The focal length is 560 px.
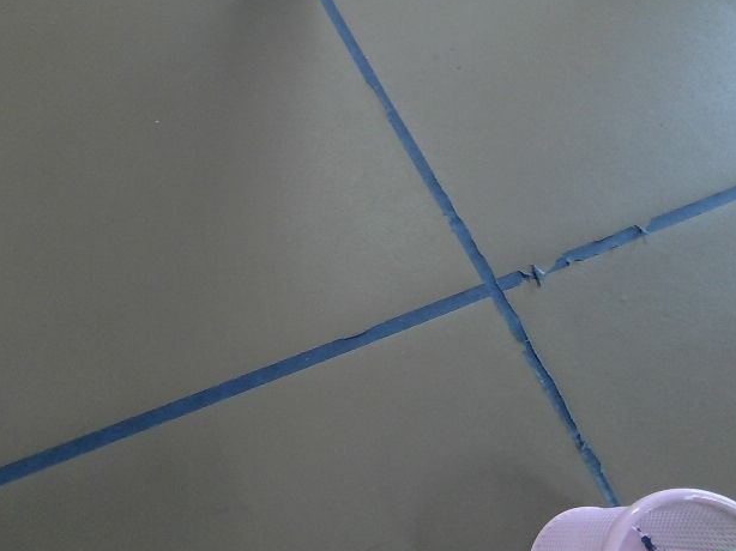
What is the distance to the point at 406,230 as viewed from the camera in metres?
0.395

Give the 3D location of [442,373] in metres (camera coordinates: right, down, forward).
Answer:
(0.047, 0.062, 0.354)

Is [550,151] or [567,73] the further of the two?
[567,73]

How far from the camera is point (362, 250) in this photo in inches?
15.20

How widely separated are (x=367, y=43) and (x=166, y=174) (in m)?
0.201

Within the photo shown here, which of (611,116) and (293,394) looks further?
(611,116)

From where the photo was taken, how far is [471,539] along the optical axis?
0.314 meters

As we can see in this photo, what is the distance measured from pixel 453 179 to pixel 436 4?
18.6 cm

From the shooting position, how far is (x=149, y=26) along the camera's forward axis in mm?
458

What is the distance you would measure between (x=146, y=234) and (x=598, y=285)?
12.32 inches

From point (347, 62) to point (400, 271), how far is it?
0.192 meters

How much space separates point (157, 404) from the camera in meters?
0.333

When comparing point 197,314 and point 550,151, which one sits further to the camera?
point 550,151

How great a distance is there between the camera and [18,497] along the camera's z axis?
30.6 centimetres

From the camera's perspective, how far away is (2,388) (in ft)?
1.083

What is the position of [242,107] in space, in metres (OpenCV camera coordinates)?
(-0.097, -0.130, 0.431)

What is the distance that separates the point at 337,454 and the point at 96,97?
32.2 centimetres

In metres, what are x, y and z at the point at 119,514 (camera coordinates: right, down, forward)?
(-0.138, 0.133, 0.307)

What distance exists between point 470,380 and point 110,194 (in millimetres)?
277

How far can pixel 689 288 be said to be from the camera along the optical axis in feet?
1.288

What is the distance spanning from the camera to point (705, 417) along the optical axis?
35.4 centimetres

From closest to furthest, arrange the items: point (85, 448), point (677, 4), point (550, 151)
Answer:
point (85, 448) < point (550, 151) < point (677, 4)

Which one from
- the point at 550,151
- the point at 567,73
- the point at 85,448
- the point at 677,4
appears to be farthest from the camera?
the point at 677,4
